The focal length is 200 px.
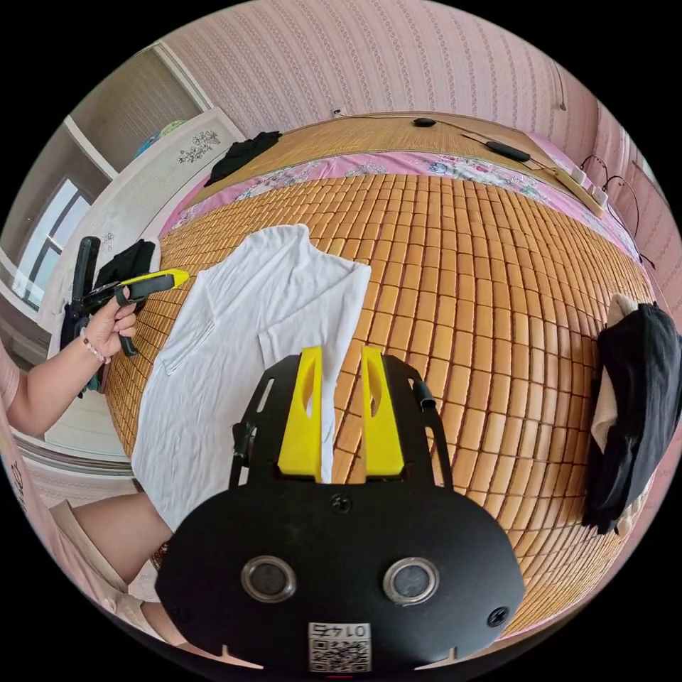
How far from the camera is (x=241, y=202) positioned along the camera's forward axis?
491mm

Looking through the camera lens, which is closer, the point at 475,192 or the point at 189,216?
the point at 475,192

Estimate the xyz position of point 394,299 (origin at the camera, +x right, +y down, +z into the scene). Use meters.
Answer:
(0.063, -0.059, 0.233)

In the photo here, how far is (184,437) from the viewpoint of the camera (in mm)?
249

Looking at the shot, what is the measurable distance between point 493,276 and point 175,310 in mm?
633

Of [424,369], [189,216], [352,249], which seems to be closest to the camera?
[424,369]

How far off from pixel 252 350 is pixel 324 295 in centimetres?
12.7

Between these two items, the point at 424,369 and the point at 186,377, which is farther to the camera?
the point at 186,377

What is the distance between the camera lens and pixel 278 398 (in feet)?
0.266

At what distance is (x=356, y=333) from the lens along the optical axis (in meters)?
0.231

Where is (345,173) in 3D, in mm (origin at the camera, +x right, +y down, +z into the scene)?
(7, -436, 385)

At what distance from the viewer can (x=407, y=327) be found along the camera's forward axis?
21.7cm

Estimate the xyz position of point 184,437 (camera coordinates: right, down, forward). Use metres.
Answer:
(-0.264, 0.148, 0.249)

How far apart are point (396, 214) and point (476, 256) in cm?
14.7

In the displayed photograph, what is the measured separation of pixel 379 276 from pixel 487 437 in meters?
0.228

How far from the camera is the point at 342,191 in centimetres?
35.1

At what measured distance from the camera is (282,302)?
27.8cm

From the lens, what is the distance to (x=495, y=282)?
20.2cm

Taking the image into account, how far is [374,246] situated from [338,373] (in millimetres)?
192

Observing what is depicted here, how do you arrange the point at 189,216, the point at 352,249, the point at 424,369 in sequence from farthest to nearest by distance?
the point at 189,216, the point at 352,249, the point at 424,369

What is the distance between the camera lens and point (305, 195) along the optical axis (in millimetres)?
378

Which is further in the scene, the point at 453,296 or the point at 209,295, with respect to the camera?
the point at 209,295

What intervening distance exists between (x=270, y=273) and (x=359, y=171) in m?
0.355
